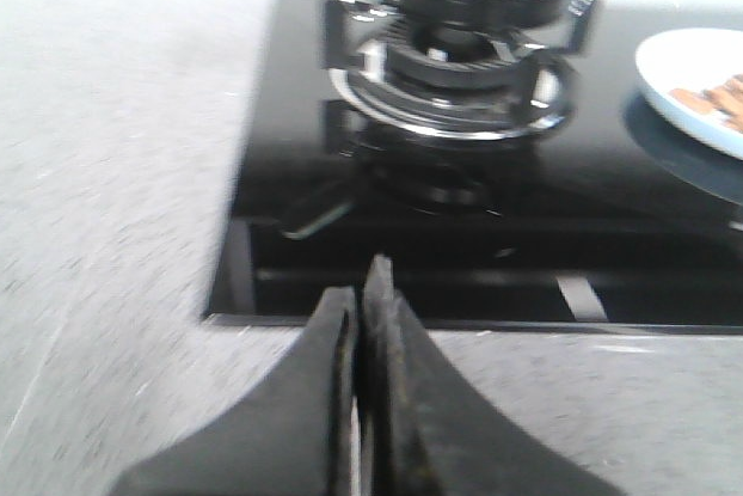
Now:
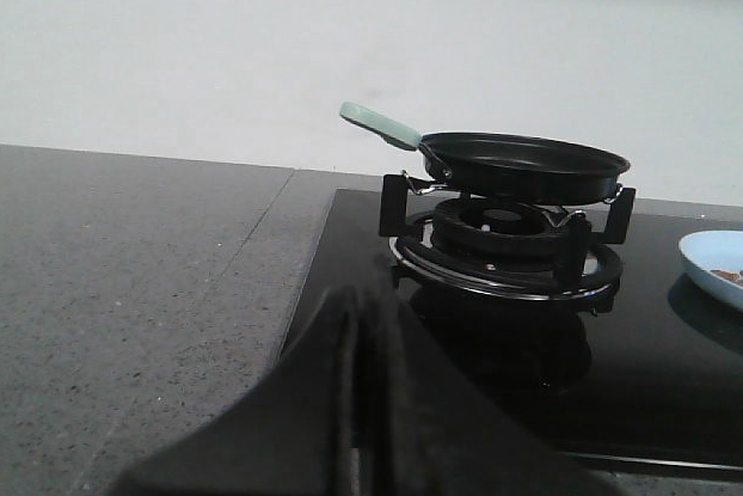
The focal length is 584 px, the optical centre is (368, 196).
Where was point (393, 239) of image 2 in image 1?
[337, 72]
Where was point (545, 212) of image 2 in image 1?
[498, 36]
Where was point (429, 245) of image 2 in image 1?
[376, 78]
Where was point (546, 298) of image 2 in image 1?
[500, 136]
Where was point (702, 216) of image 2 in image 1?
[670, 6]
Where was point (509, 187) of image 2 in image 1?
[462, 18]
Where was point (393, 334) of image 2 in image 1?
on the gripper
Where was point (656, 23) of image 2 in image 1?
out of view
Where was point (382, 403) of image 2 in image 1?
on the gripper
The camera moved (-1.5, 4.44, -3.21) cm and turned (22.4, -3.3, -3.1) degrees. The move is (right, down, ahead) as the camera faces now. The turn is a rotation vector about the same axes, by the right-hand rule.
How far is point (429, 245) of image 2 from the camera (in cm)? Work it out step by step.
Same point in image 1: (376, 78)
Lens distortion: small
With the camera's turn undone = (376, 78) rotated by (-22.4, 3.3, 3.1) degrees = (410, 311)
Shift in y = 311 - 245 = 66 px
Pixels from centre = 311 - 196 = 115 px
Depth = (focal length * move down - pixels from centre * move ahead) / shift = (584 * 4.44 - 115 * (-3.21)) / 66 = (2592.96 - (-369.15)) / 66 = 2962.11 / 66 = 44.9 cm
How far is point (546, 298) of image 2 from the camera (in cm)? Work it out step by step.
Same point in image 1: (500, 136)
Lens distortion: small
With the camera's turn undone = (500, 136) rotated by (-22.4, 3.3, 3.1) degrees = (539, 379)
Shift in y = 379 - 298 = 81 px
Pixels from centre = 379 - 196 = 183 px
Depth = (focal length * move down - pixels from centre * move ahead) / shift = (584 * 4.44 - 183 * (-3.21)) / 81 = (2592.96 - (-587.43)) / 81 = 3180.39 / 81 = 39.3 cm
